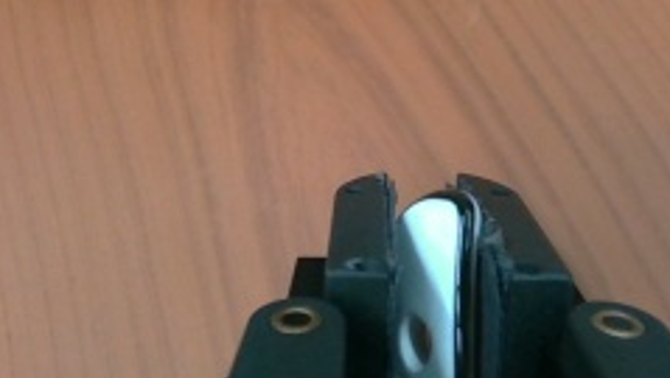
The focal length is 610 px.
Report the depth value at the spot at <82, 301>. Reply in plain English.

Roughly 136 millimeters.

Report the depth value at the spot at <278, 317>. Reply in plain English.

Roughly 72 millimeters.

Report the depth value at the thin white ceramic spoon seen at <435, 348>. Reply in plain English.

Roughly 82 millimeters.

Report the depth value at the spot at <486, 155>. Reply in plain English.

Roughly 134 millimeters.

